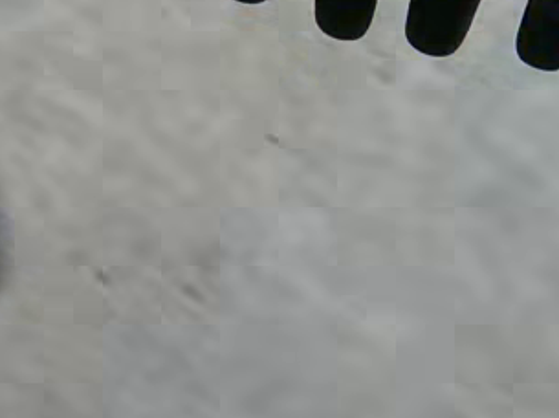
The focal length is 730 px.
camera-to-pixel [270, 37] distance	611 mm
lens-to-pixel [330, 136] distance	622 mm
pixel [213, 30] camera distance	600 mm
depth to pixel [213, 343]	595 mm
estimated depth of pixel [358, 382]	625 mm
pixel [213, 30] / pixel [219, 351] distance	262 mm
